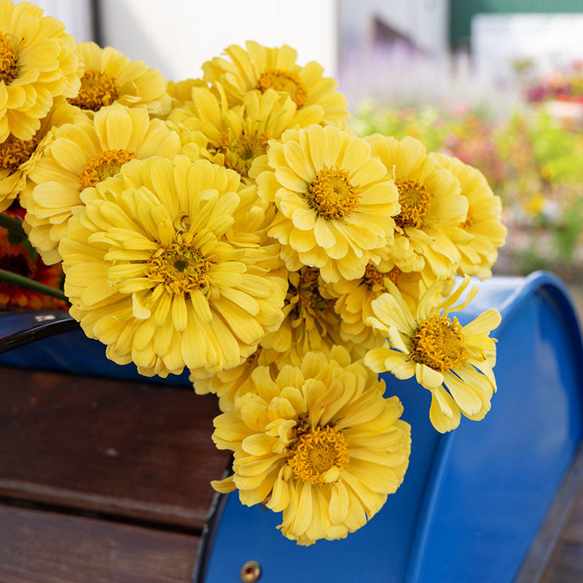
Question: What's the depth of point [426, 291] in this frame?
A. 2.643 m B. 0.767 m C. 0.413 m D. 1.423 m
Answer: C

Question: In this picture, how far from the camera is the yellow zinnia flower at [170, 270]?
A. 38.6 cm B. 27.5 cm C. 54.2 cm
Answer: A

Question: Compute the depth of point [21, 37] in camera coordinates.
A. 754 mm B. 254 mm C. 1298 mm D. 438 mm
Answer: D

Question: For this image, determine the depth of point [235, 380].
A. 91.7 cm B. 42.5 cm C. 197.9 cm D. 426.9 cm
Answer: B

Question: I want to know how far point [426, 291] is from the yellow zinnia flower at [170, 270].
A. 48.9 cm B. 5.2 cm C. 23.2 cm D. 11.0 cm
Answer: D

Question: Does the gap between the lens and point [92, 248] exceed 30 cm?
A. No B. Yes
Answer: B

